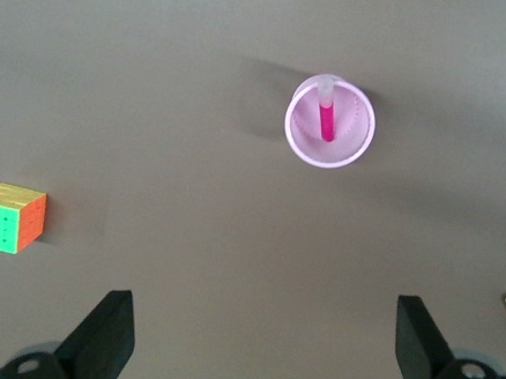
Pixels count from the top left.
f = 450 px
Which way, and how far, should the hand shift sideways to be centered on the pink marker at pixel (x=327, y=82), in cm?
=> Best guess: 4.3 cm right.
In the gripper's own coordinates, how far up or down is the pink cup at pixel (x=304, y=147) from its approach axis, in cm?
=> The TCP, moving up or down in the gripper's own frame to center on the pink cup at pixel (x=304, y=147), needs to go 3.8 cm up.
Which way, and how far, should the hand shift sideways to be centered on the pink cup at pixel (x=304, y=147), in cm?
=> Best guess: 2.2 cm right.
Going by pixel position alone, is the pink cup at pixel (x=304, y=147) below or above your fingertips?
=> In the photo, the pink cup at pixel (x=304, y=147) is above the fingertips.
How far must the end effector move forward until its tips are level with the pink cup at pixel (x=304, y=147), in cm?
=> The pink cup at pixel (x=304, y=147) is 33.3 cm ahead.
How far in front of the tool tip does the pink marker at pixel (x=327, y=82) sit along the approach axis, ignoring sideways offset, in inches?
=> Roughly 11.0 in ahead of the tips.
